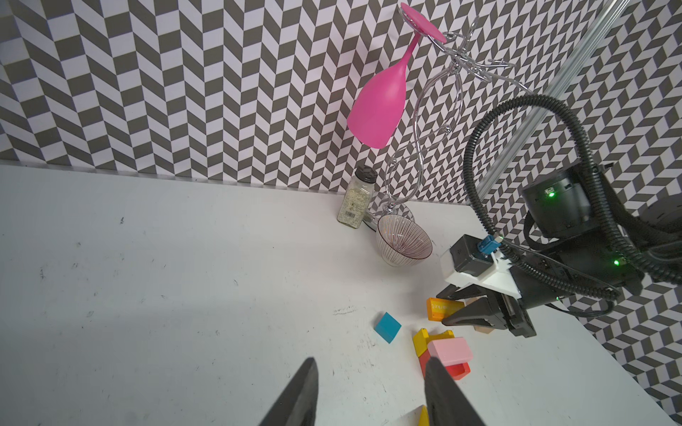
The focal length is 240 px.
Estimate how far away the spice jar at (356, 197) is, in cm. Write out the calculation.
True size: about 12.2 cm
Edges: (347, 226), (368, 166)
Apparent size = sqrt((368 - 347)^2 + (226 - 166)^2) = 64 px
Depth = focal length * true size / apparent size = 240 * 12.2 / 64 = 45.8 cm
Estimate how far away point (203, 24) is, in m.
0.33
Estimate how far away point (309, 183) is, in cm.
56.5
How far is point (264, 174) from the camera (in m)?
0.50
